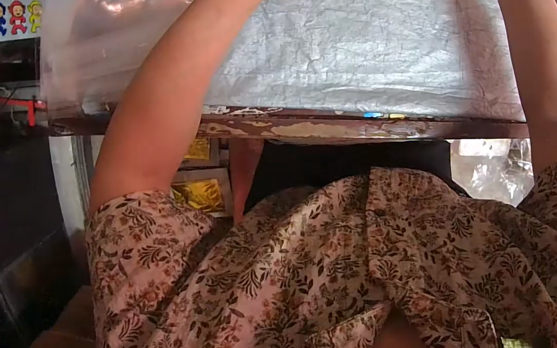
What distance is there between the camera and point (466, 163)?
1.062 m

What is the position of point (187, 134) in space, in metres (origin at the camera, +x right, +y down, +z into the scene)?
(-0.085, -0.035, 0.284)

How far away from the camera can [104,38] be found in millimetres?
297

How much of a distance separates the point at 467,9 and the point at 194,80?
32.0cm

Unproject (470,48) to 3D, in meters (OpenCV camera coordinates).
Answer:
(0.227, -0.144, 0.302)

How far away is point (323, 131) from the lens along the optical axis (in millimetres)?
316

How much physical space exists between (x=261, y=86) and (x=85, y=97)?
207 millimetres

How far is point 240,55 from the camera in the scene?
0.306 metres

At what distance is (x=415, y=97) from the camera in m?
0.314

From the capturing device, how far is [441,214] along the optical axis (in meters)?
0.272

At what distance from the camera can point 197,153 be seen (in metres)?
0.826

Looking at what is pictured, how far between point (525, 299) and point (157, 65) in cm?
34.3

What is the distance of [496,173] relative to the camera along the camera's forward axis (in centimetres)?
107.4

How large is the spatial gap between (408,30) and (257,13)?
0.545 feet

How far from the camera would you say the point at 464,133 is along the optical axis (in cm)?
33.1

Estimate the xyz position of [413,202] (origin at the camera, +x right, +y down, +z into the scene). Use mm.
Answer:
(142, 33, 315)
